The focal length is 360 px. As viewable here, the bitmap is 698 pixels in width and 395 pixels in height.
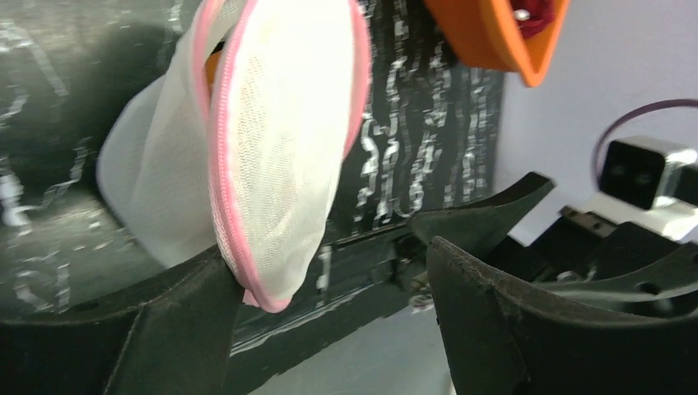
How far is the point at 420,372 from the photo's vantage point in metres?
0.609

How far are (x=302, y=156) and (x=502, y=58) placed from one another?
0.364 meters

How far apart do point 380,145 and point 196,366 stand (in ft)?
1.162

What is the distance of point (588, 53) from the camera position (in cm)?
60.2

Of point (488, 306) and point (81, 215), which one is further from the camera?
point (81, 215)

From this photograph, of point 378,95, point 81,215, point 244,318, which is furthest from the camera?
point 378,95

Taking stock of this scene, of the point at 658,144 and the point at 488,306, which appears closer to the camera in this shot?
the point at 488,306

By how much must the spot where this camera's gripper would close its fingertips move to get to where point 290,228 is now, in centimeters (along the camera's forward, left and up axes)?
(-1.5, 1.7, 0.7)

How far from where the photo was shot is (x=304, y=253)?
14.6cm

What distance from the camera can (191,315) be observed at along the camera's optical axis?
94 millimetres

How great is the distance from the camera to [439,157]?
1.730ft

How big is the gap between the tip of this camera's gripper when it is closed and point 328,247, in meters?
0.245

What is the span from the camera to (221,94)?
10.3 centimetres

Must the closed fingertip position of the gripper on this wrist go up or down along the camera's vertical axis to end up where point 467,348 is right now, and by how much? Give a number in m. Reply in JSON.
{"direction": "down", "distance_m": 0.025}

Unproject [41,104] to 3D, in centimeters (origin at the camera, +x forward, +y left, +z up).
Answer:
(19.9, 17.1, 5.5)

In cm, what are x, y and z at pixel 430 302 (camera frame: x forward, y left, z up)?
(58.6, -14.6, -16.7)

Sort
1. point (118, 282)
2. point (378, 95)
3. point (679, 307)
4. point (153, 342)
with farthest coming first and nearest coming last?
point (378, 95) → point (118, 282) → point (679, 307) → point (153, 342)

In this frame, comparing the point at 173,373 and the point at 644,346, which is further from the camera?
the point at 173,373

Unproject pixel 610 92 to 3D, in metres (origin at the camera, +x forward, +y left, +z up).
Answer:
(0.588, -0.448, 0.182)

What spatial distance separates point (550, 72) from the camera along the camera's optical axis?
25.36 inches

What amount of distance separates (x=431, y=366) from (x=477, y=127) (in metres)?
0.429

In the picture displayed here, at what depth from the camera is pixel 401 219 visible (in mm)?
484

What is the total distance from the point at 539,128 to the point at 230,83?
706mm

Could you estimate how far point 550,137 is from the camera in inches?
26.06

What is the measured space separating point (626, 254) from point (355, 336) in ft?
1.061

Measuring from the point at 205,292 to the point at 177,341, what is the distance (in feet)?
0.061

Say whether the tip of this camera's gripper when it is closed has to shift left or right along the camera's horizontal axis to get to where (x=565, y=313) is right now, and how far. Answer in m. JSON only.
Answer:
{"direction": "right", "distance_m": 0.046}
